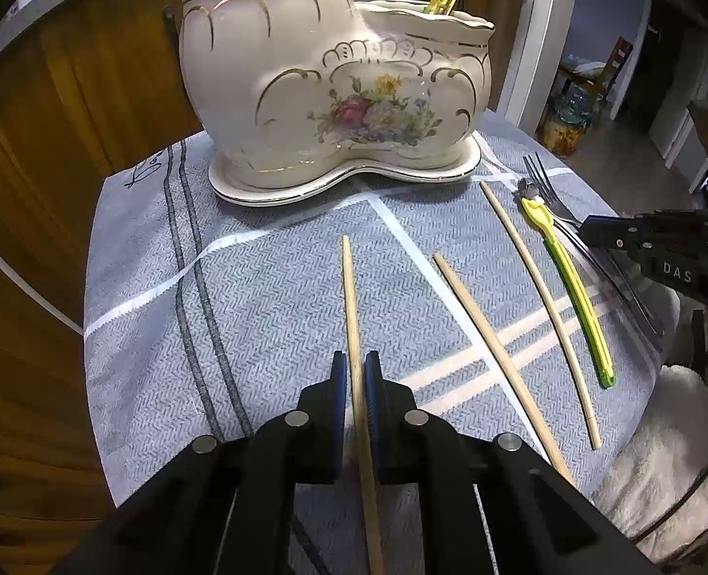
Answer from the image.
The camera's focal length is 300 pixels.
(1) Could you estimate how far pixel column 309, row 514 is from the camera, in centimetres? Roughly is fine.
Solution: Roughly 9 cm
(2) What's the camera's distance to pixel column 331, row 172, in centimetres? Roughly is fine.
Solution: Roughly 16 cm
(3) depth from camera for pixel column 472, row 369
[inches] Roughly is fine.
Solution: Roughly 5 in
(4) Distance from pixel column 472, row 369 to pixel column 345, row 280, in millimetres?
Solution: Roughly 78 mm
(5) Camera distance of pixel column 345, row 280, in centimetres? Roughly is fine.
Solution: Roughly 15 cm
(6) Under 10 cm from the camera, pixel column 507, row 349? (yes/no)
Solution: No
